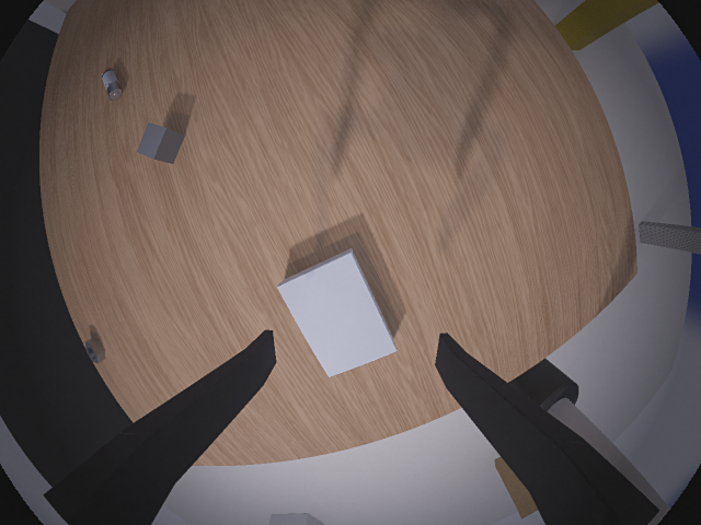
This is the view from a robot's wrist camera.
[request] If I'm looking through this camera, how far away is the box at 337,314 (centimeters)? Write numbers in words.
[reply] eighteen centimetres
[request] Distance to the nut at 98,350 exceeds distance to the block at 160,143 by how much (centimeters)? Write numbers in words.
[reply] six centimetres
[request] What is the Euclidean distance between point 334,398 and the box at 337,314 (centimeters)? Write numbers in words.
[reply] ten centimetres
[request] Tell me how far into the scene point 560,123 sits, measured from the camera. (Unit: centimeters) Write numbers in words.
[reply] seventeen centimetres
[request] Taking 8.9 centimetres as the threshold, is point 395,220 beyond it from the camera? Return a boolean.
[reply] true
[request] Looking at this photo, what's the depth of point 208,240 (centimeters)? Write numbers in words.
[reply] nineteen centimetres
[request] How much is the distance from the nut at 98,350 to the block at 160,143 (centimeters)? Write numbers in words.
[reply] thirty centimetres
